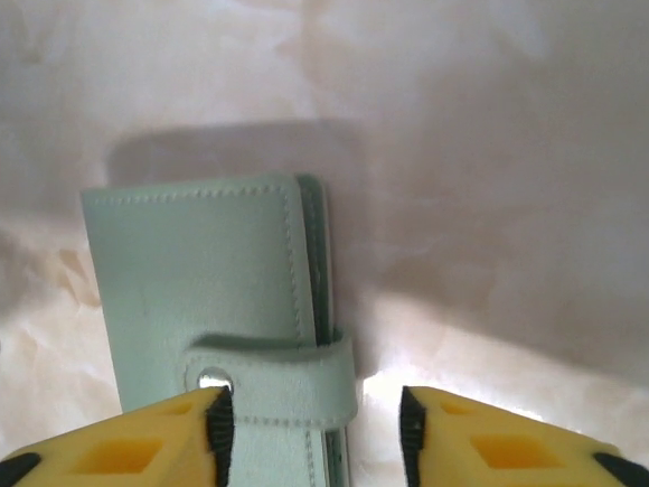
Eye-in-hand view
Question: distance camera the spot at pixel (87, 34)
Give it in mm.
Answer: About 133 mm.

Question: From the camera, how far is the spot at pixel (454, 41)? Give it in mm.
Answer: About 99 mm.

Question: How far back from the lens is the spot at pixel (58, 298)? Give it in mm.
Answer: About 163 mm.

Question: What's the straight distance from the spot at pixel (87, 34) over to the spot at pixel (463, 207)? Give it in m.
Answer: About 0.124 m.

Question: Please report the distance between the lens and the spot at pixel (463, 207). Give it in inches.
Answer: About 4.2 in.

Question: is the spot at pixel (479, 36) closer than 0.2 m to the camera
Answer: Yep.

